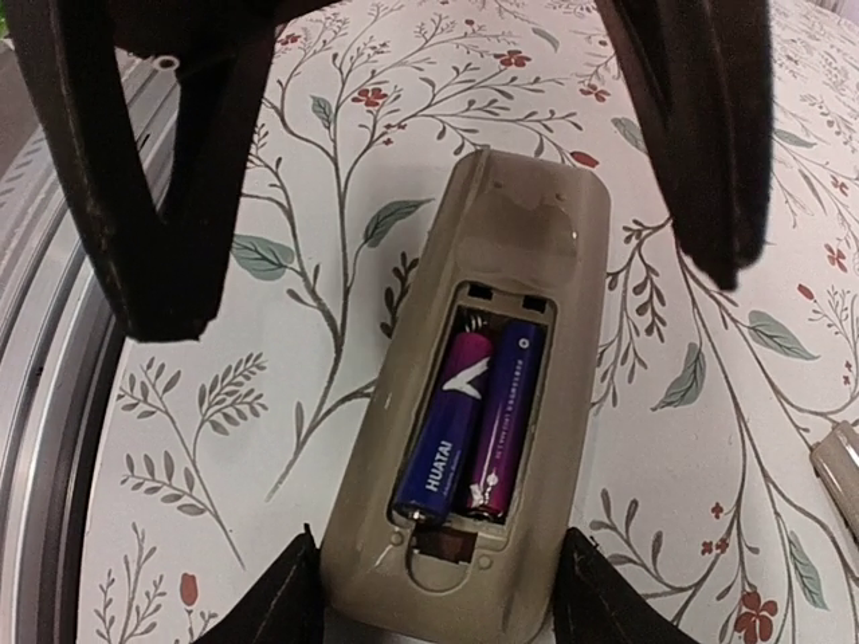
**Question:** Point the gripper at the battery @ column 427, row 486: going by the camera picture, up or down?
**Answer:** Up

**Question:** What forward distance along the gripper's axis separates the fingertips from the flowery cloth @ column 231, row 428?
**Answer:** Approximately 2.8 centimeters

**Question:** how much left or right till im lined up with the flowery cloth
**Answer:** Left by 5.5 centimeters

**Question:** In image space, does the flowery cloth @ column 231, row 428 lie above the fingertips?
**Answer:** Yes

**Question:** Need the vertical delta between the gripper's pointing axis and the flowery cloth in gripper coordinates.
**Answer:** Up by 1.2 centimeters

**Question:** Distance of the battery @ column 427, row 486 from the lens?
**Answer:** Approximately 8.2 centimeters

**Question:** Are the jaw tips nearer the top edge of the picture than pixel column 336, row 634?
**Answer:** Yes

